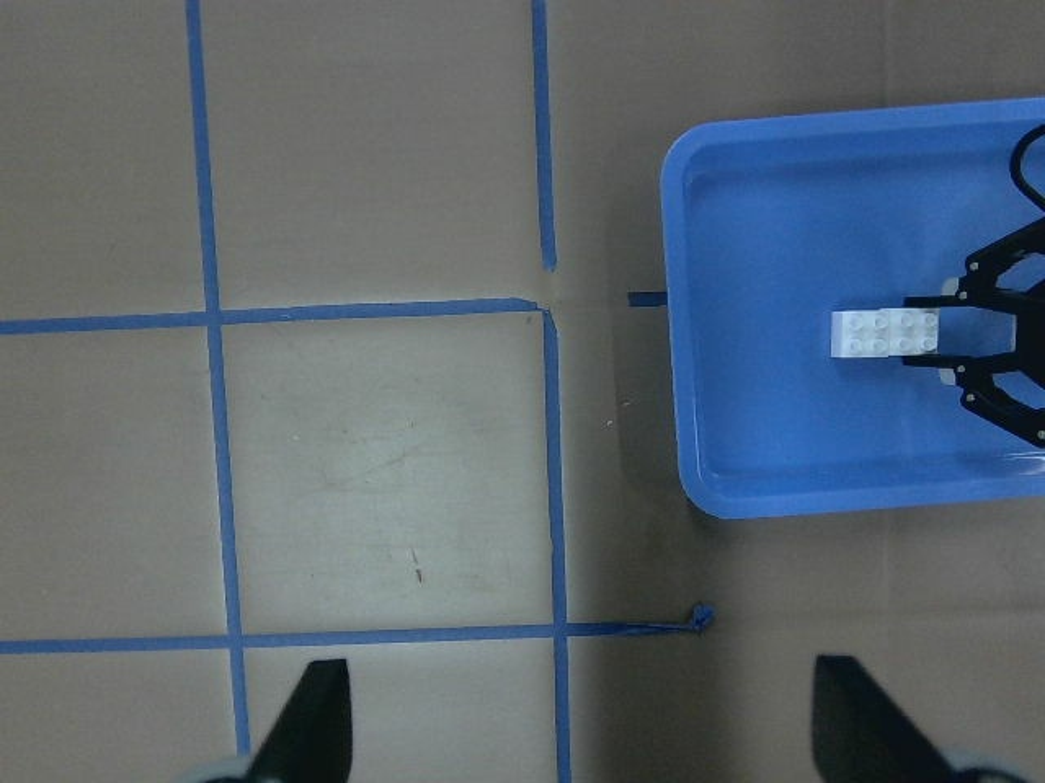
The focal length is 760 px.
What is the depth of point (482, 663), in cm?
56.1
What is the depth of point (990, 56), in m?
0.521
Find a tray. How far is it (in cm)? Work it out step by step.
Position in the image: (800, 219)
Opposite edges: (850, 113), (874, 506)
Size in pixels = √((874 - 850)² + (506 - 113)²) = 394 px
True size ≈ 26.3 cm
Depth = focal length · true size / size in pixels = 760 · 26.3 / 394 = 50.7 cm
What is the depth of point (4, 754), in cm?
57.0
